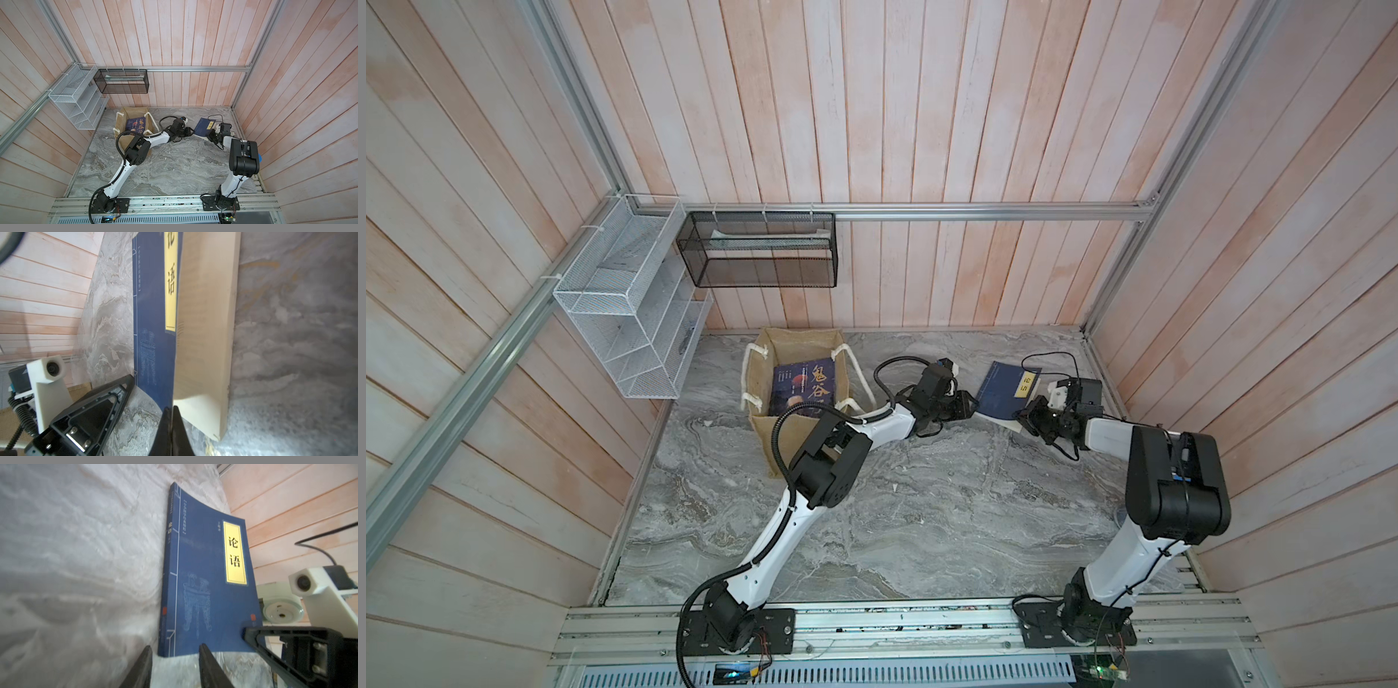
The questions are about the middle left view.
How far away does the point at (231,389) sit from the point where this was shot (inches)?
It's about 3.8 in away.
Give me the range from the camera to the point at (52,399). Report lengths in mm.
162 mm, roughly.
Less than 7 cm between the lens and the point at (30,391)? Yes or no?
no
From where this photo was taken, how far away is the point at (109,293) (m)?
I'd estimate 0.259 m.
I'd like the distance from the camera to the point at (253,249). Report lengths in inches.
Around 3.2 in.
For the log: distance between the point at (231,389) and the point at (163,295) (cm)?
About 10.1 cm.
